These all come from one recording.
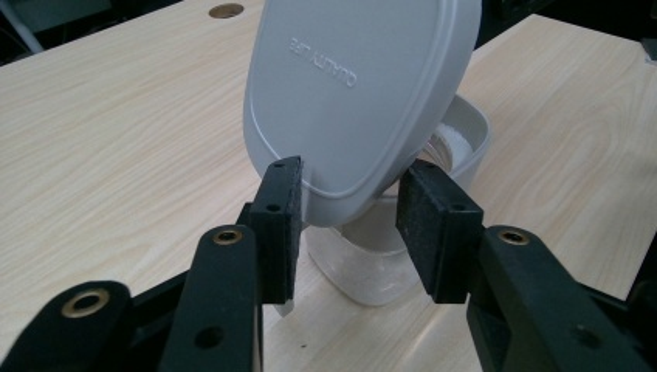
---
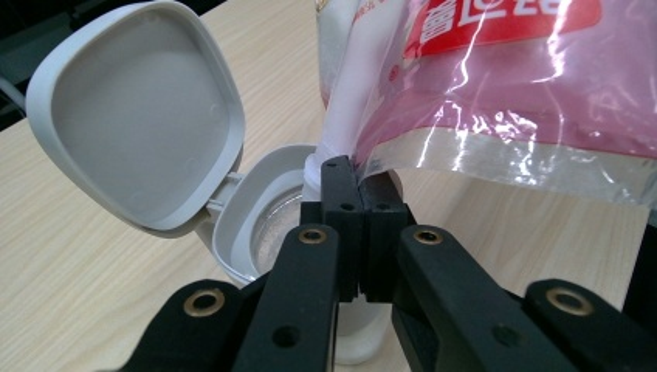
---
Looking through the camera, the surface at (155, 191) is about 13.0 centimetres away.
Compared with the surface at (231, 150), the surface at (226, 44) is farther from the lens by 30.1 centimetres.
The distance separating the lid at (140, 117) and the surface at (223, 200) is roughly 4.9 centimetres.
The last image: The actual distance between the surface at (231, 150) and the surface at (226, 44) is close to 36.3 centimetres.
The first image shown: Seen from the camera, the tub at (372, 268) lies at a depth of 18.6 centimetres.
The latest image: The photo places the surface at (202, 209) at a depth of 15.2 centimetres.
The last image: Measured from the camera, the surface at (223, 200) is 15.3 centimetres away.
